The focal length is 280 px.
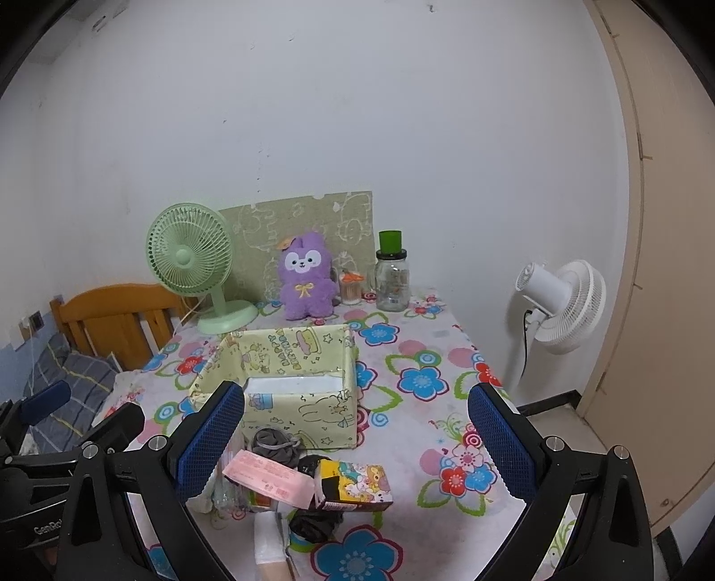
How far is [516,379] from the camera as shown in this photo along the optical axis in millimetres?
952

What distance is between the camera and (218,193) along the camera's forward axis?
2.147 ft

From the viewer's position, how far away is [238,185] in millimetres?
651

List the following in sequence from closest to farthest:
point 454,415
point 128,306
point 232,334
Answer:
point 454,415 < point 232,334 < point 128,306

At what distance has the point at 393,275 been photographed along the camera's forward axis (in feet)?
2.046

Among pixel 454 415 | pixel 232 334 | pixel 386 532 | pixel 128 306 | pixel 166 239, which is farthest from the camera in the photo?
pixel 128 306

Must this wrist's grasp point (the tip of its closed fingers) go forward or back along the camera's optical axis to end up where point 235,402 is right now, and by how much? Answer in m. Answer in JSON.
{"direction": "back", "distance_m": 0.028}

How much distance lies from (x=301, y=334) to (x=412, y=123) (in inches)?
23.89

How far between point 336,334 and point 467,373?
0.739 ft

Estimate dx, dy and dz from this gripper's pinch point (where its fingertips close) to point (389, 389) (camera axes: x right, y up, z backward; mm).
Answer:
(52, -91, -280)

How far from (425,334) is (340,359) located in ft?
0.697

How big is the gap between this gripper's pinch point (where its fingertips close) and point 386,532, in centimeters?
20.3

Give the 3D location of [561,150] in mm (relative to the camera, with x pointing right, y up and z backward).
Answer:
(685, 517, -608)

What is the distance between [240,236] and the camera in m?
0.711

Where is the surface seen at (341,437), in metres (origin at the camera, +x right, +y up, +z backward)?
(-0.016, -0.152, -0.294)

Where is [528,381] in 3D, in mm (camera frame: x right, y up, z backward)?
(747, -325, -984)

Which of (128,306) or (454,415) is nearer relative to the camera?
(454,415)

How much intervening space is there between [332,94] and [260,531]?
2.819ft

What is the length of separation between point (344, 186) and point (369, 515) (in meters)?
0.694

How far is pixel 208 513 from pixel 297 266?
0.552 meters

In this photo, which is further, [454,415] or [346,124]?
[346,124]

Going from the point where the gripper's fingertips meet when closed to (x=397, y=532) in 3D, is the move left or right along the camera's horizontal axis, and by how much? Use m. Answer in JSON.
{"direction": "right", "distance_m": 0.040}

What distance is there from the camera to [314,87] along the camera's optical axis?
54.9 centimetres

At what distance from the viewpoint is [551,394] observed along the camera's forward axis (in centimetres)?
103.5

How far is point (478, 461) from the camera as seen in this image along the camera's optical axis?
0.266 meters

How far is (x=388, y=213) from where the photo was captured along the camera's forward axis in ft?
2.311
